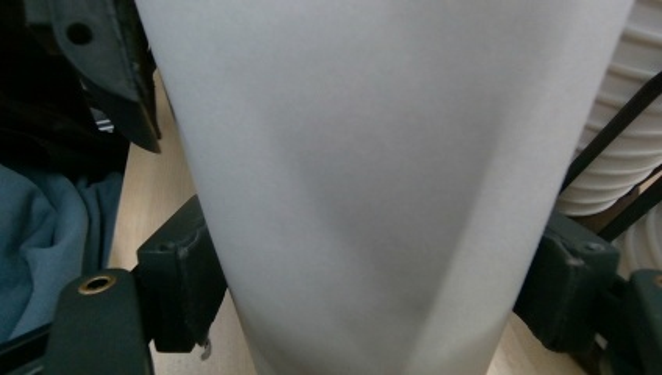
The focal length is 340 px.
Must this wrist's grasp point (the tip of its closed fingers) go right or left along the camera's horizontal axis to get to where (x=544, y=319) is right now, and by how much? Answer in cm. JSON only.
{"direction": "right", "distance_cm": 3.7}

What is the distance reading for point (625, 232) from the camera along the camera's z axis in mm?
156

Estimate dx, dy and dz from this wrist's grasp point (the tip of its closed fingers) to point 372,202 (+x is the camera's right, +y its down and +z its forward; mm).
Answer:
(-3, -6, -65)

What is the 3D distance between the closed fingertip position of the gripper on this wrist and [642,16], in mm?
125

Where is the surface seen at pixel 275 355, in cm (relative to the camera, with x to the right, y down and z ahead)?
(-1.1, 3.6, 7.2)

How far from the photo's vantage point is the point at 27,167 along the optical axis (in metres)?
0.26

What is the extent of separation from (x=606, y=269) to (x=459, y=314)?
0.03 m

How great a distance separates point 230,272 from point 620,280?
78 mm

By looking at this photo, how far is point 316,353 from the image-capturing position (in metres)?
0.07

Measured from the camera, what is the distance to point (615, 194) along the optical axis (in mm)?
186

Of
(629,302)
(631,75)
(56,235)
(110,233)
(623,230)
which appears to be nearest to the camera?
(629,302)

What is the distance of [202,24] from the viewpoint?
0.04 metres

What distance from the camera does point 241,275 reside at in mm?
64

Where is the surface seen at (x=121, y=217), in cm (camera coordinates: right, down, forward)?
(-15.3, 2.2, 24.7)

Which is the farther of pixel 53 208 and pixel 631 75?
pixel 53 208

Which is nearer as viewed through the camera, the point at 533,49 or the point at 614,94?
the point at 533,49

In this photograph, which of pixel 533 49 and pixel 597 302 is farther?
pixel 597 302

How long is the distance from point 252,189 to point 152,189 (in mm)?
243

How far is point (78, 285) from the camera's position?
0.206ft

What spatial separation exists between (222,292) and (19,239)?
229 millimetres

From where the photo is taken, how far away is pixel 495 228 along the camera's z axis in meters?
0.05

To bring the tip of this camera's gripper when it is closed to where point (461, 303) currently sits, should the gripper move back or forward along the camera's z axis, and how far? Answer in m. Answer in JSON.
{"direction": "back", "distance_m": 0.053}

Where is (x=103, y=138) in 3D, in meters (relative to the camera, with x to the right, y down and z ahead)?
(-0.208, -0.046, 0.310)

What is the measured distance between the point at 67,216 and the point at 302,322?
0.832 ft

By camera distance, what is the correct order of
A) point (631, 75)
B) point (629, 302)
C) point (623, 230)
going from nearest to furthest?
point (629, 302), point (631, 75), point (623, 230)

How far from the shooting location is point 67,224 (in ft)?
0.77

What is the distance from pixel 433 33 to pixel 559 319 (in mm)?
65
